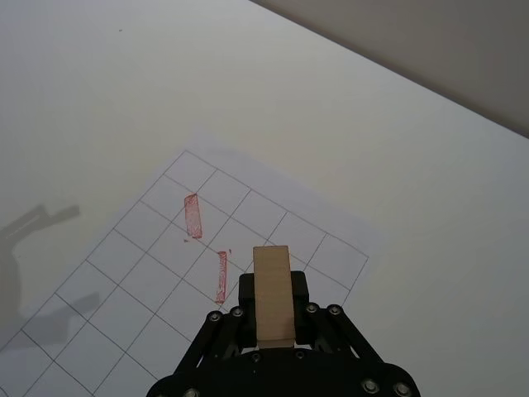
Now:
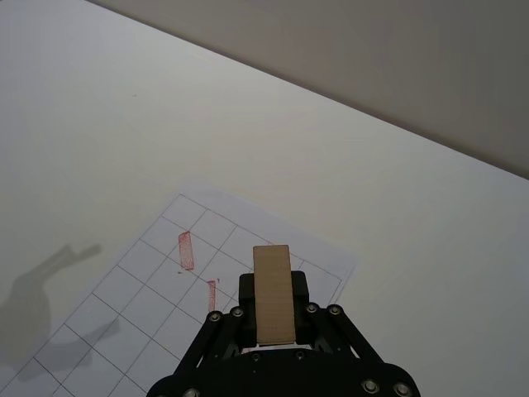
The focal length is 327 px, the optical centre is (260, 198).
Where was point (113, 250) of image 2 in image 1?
[109, 212]
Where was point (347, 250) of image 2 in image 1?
[376, 223]
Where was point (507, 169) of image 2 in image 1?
out of view
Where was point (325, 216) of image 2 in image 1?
[352, 183]
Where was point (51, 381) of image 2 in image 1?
[43, 356]
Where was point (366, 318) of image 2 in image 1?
[395, 300]
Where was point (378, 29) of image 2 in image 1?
out of view
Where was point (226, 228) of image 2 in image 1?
[238, 192]
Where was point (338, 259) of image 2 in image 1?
[366, 233]
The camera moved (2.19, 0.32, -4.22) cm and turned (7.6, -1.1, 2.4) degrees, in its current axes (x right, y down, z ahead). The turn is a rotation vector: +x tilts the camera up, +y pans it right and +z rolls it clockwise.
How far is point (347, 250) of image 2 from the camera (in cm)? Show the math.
In image 1: (376, 223)
Lens distortion: small
With the camera's turn undone = (376, 223) rotated by (-7.6, 1.1, -2.4) degrees = (387, 262)
Parallax in x = 387 - 347 = 40 px
Pixels from centre = 387 - 260 = 127 px
Depth = (focal length * move right - pixels from centre * move ahead) / parallax = (327 * 2.19 - 127 * (-4.22)) / 40 = (716.13 - (-535.94)) / 40 = 1252.07 / 40 = 31.3 cm
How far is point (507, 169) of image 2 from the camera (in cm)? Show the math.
In image 1: out of view, so can't triangulate
Depth by eye: about 33.9 cm
